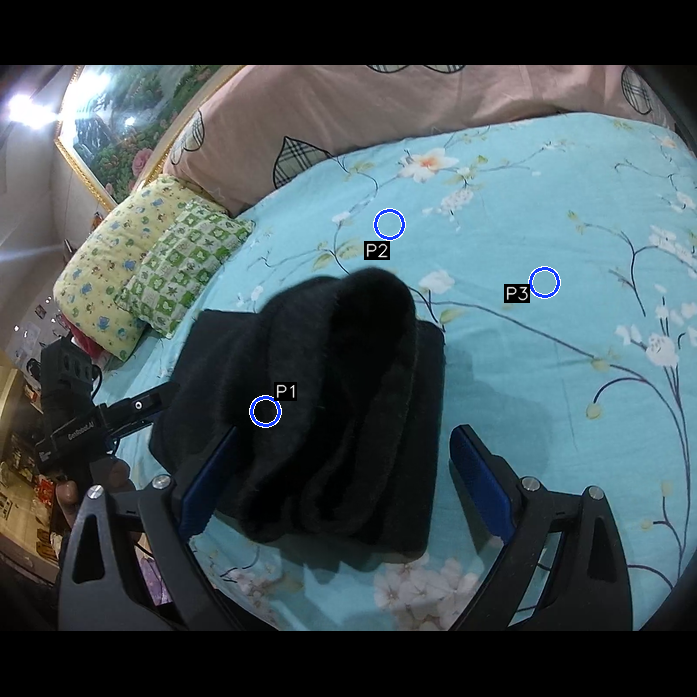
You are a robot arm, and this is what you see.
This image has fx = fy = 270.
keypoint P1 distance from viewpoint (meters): 0.099
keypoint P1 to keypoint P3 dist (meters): 0.182
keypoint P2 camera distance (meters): 0.298
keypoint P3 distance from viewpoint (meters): 0.138
